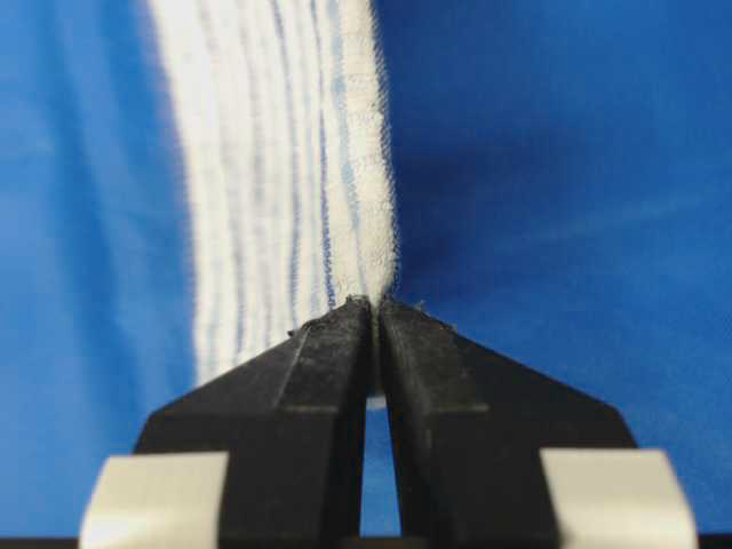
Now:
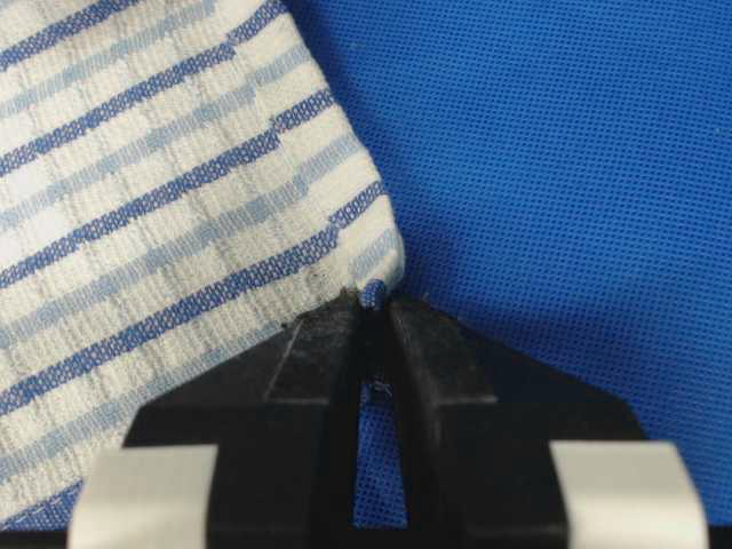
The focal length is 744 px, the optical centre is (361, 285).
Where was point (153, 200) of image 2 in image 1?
out of view
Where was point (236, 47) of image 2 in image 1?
out of view
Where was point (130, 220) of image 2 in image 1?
out of view
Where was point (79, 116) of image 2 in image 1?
out of view
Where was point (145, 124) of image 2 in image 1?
out of view
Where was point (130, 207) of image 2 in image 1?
out of view
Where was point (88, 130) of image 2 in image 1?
out of view
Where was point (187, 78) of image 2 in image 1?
out of view
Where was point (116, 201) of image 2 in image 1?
out of view
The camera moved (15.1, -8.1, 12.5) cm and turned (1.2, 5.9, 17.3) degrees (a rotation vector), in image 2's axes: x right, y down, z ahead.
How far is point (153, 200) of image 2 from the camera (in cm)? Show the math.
Same point in image 1: out of view, so can't triangulate
Depth by eye ≈ 16.6 cm
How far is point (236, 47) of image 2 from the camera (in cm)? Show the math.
Same point in image 1: out of view, so can't triangulate
Depth by eye ≈ 17.1 cm
